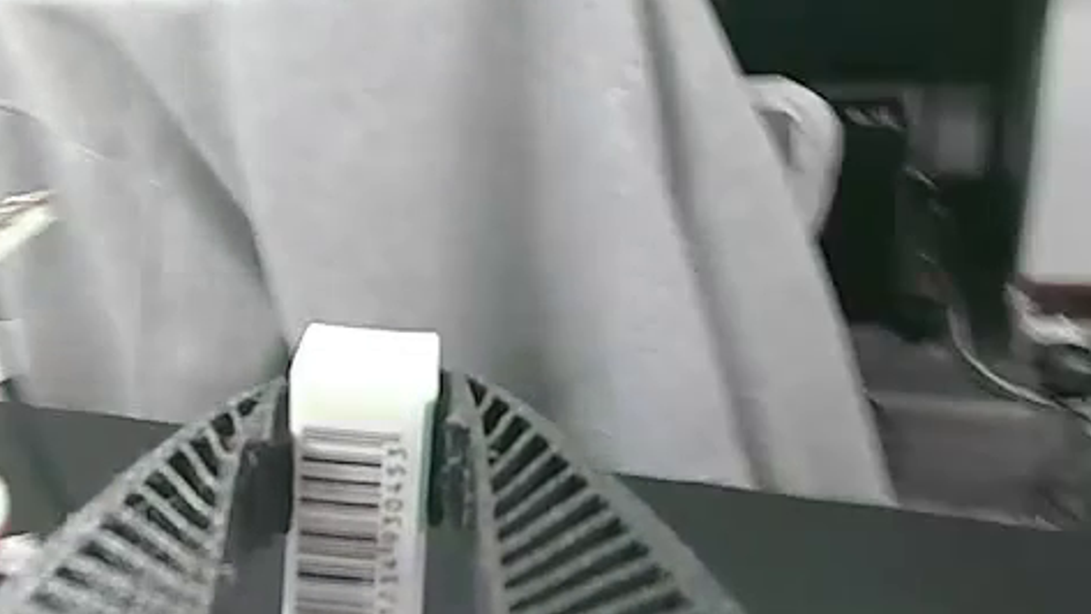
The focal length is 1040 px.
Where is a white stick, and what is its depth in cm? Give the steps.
Position in the image: (363, 536)
Edges: (287, 555), (423, 565)
Apparent size = √((423 − 287)² + (565 − 555)²) = 136 px
Physical size ≈ 1.7 cm
Distance from the camera = focal length × physical size ÷ apparent size = 1040 × 1.7 ÷ 136 = 13.0 cm
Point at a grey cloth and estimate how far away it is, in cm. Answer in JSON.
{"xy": [460, 144], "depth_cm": 71.3}
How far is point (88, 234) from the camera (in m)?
0.849
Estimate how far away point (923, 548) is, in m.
0.458
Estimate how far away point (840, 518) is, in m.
0.484
